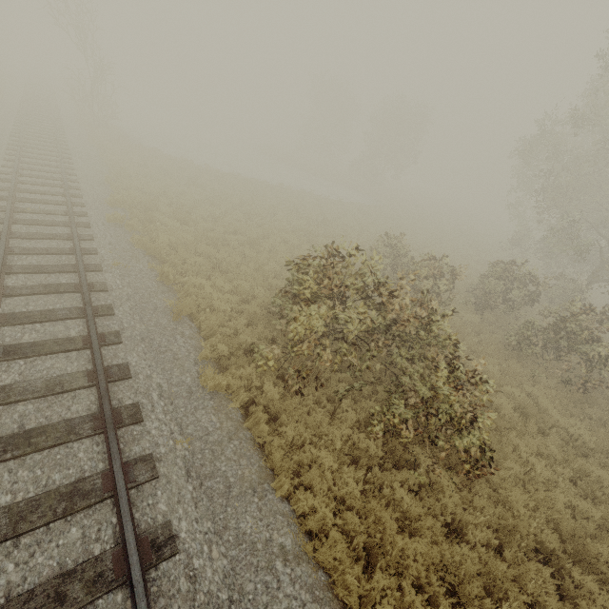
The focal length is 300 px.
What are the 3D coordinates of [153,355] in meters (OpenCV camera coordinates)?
(-3.25, 1.10, 6.56)

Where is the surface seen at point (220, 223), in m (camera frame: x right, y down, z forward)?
(-3.95, -3.81, 14.27)

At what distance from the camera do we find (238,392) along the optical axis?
21.4ft

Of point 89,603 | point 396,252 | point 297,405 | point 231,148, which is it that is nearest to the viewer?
point 89,603

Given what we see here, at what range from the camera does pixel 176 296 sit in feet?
29.3

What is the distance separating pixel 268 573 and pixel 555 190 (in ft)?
73.4

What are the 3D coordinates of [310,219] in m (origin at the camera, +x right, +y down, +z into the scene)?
(0.43, -5.86, 20.97)

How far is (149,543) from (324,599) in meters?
2.38

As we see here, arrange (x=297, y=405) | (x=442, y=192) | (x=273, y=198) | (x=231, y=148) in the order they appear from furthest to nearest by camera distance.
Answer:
(x=442, y=192) → (x=231, y=148) → (x=273, y=198) → (x=297, y=405)

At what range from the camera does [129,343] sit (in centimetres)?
651

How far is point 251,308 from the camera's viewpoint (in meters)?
9.10

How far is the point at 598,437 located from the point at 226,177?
25458mm

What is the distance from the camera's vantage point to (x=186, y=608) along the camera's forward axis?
345 centimetres

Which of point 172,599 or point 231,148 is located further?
point 231,148

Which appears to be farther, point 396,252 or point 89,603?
point 396,252

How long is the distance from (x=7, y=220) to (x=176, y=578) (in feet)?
34.2

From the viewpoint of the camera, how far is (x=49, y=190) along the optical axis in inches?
462

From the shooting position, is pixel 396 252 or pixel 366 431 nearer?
pixel 366 431

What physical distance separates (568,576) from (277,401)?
5.93 m

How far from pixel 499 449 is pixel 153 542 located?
7.60m

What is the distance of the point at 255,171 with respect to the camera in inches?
1275

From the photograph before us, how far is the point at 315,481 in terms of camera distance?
5.50 meters
